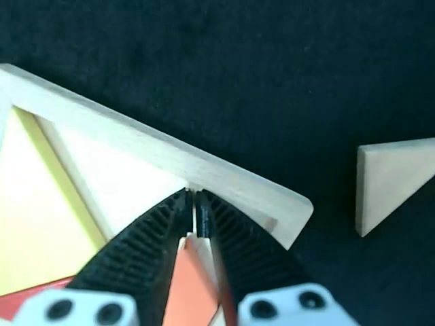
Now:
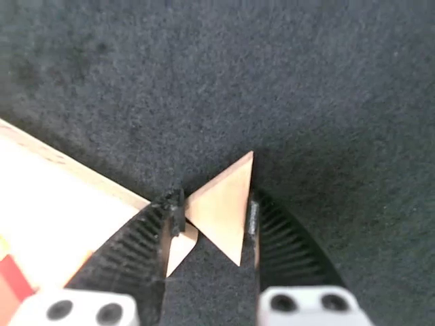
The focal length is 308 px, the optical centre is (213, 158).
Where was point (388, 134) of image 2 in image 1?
out of view
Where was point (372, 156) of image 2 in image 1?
out of view
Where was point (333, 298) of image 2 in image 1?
on the gripper
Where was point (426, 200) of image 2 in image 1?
out of view
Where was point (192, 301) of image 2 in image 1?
hidden
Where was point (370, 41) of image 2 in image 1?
out of view
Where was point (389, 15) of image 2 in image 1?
out of view
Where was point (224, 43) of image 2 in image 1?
out of view
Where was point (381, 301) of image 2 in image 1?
out of view
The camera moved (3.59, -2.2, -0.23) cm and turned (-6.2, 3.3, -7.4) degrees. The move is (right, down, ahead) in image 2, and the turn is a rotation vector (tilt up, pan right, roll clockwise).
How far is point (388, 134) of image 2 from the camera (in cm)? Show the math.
Same point in image 1: out of view, so can't triangulate
Depth ~ 11.2 cm
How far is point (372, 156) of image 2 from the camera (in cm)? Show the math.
Same point in image 1: out of view, so can't triangulate
Depth ~ 11.6 cm
